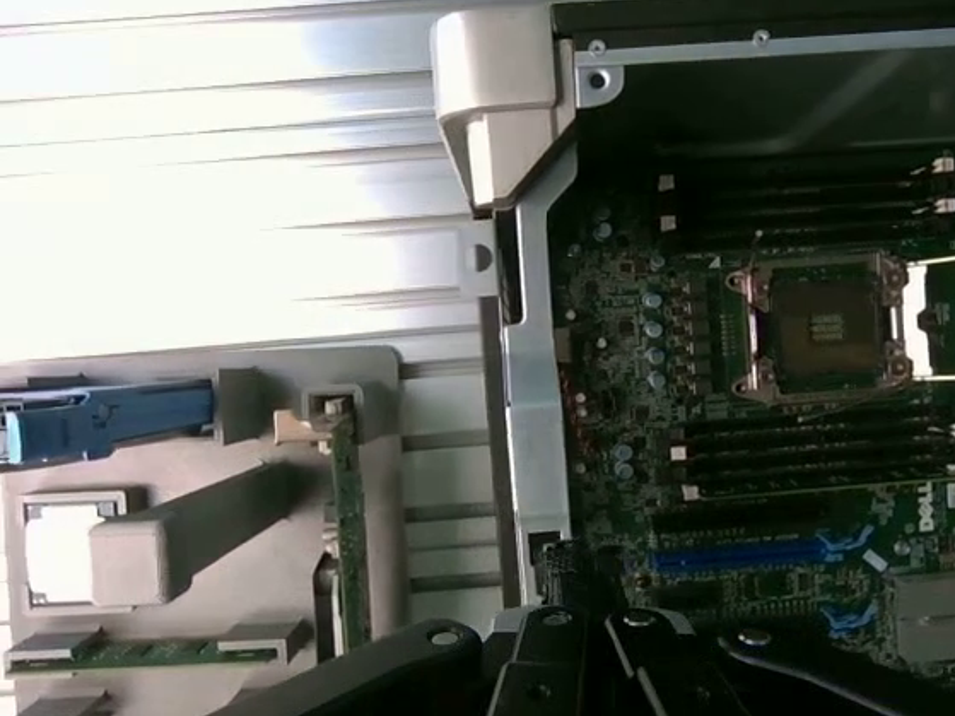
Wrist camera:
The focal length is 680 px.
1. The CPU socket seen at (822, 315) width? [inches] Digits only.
3.3
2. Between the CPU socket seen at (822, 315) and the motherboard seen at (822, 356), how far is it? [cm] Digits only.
2.2
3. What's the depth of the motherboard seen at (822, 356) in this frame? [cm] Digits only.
35.3
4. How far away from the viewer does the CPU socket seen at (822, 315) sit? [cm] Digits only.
35.3
